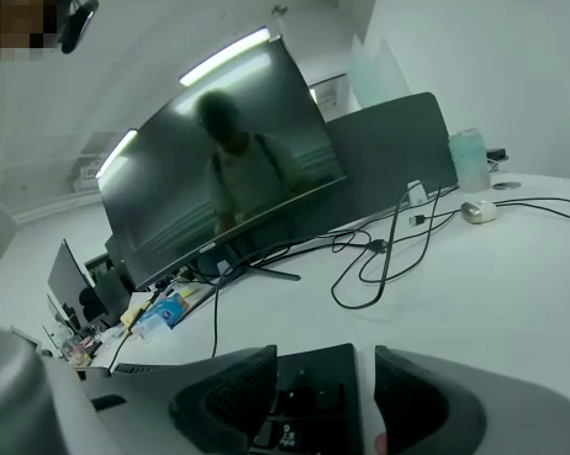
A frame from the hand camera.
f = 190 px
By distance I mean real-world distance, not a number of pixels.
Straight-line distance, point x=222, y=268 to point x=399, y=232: 46.1 centimeters.
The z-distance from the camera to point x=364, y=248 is 28.2 centimeters.
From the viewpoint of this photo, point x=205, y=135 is 35.9 centimeters away.
